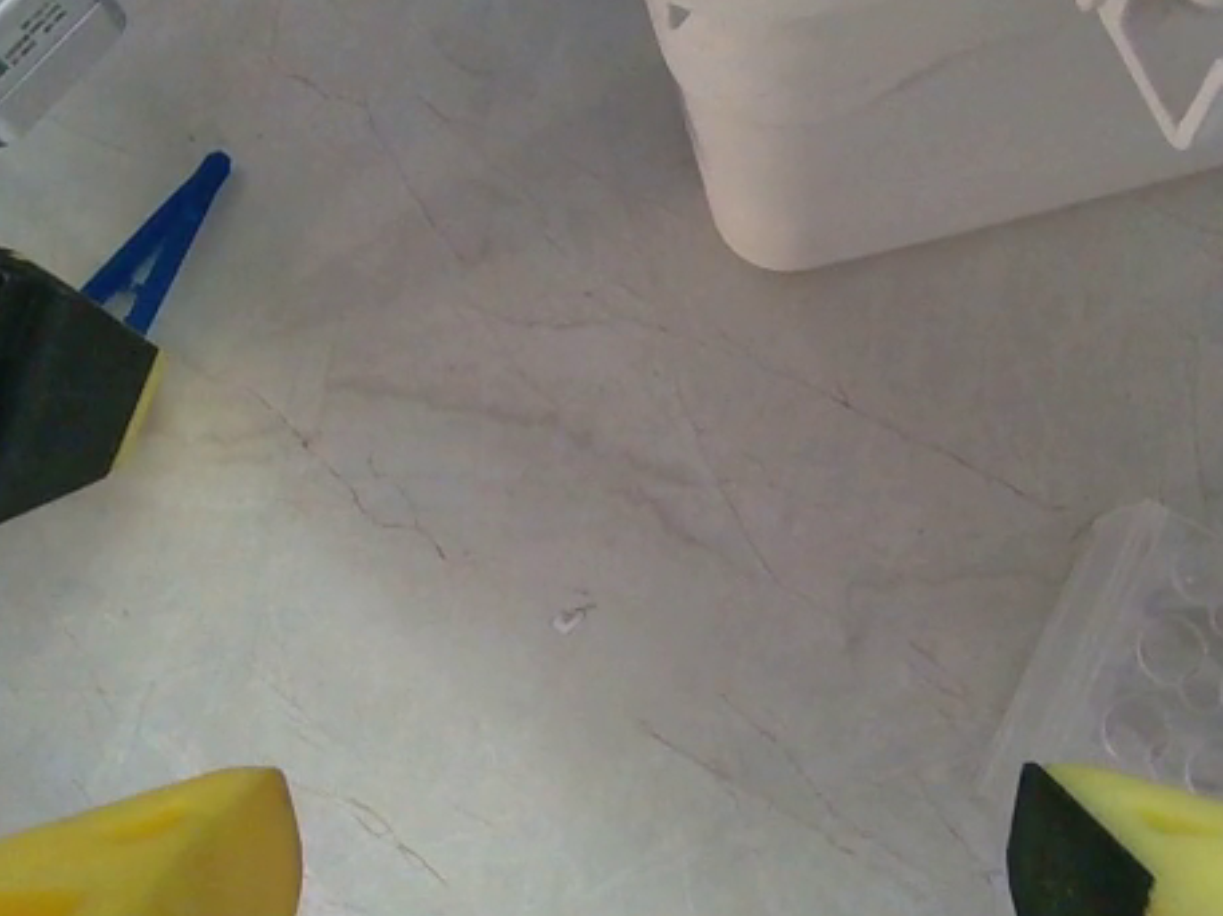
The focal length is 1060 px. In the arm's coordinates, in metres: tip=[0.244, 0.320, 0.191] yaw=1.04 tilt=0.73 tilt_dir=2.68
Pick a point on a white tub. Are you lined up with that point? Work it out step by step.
White tub: pixel (892, 65)
Going straight down, the gripper lands at: (696, 750)
Gap right in the image ~ 0.037 m
Gap up in the image ~ 0.109 m
Image right, in the arm's axes = (cos(yaw), sin(yaw)) = (cos(1.04), sin(1.04)) = (0.506, 0.862)
Image up, in the arm's axes = (-sin(yaw), cos(yaw)) = (-0.862, 0.506)
Move = gap right * image right + gap up * image up = 0.037 * (0.506, 0.862) + 0.109 * (-0.862, 0.506) = (-0.075, 0.087) m
Target = tip + move = (0.244, 0.320) + (-0.075, 0.087) = (0.169, 0.407) m
Length of the move = sqrt((-0.075)**2 + 0.087**2) = 0.115 m
Lined up (within 0.02 m)? 0.115 >= 0.02, so no
